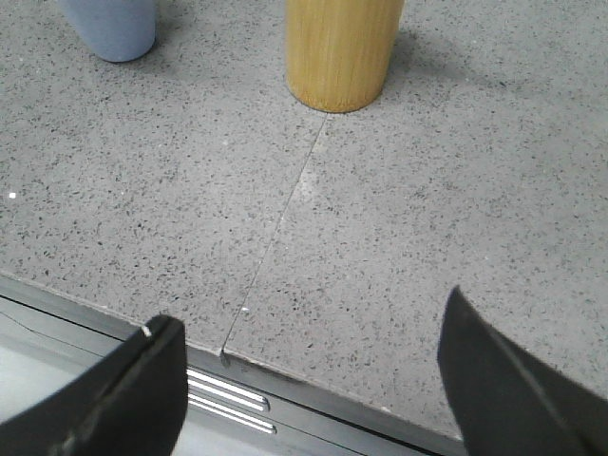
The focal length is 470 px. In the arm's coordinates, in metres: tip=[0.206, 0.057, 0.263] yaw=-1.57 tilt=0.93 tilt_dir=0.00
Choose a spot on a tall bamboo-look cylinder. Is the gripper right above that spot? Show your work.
Tall bamboo-look cylinder: at (340, 40)
Spot straight below the gripper: (311, 436)
Error right in the image: about 0.023 m
Error up in the image: about 0.224 m
Image right, in the arm's axes = (cos(yaw), sin(yaw)) = (cos(-1.57), sin(-1.57)) = (0.001, -1.000)
Image up, in the arm's axes = (-sin(yaw), cos(yaw)) = (1.000, 0.001)
Move = error right * image right + error up * image up = 0.023 * (0.001, -1.000) + 0.224 * (1.000, 0.001) = (0.224, -0.023) m
Goal = tip + move = (0.206, 0.057) + (0.224, -0.023) = (0.430, 0.034) m
Distance to move = sqrt(0.224^2 + (-0.023)^2) = 0.225 m
Lined up (within 0.02 m)? 0.225 >= 0.02, so no
